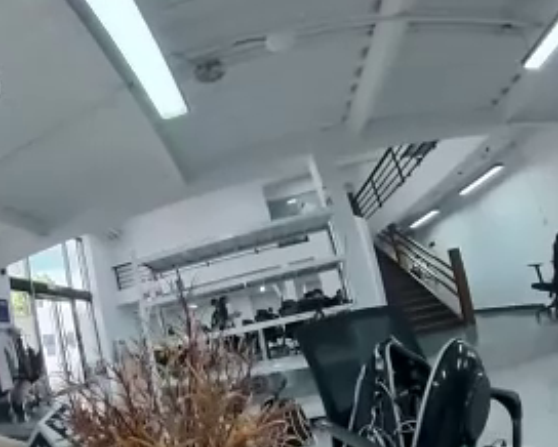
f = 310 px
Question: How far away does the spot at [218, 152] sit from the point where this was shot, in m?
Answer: 3.555

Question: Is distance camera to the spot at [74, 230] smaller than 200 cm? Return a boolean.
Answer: false

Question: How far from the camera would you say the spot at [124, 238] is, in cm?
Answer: 520.6

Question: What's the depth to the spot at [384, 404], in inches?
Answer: 32.2

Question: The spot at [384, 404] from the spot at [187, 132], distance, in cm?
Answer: 284.1

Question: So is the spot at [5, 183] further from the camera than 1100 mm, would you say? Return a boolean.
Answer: true

